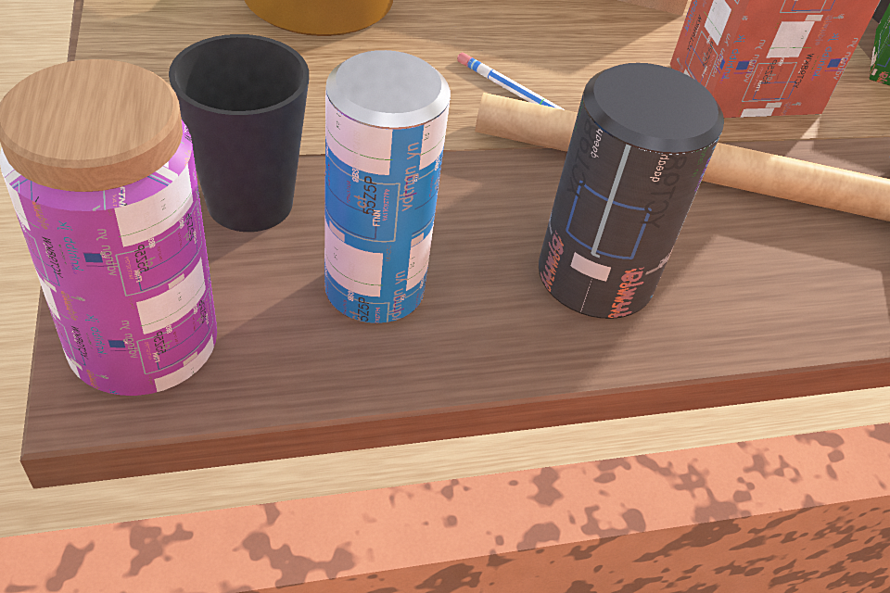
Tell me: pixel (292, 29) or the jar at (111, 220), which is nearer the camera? The jar at (111, 220).
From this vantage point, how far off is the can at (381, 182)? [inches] 15 in.
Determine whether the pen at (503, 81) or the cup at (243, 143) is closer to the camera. The cup.
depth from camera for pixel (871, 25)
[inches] 28 in.
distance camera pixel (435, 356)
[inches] 18 in.
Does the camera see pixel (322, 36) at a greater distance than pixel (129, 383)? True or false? True.
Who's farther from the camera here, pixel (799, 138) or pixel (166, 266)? Pixel (799, 138).
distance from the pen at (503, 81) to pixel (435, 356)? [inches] 9 in.
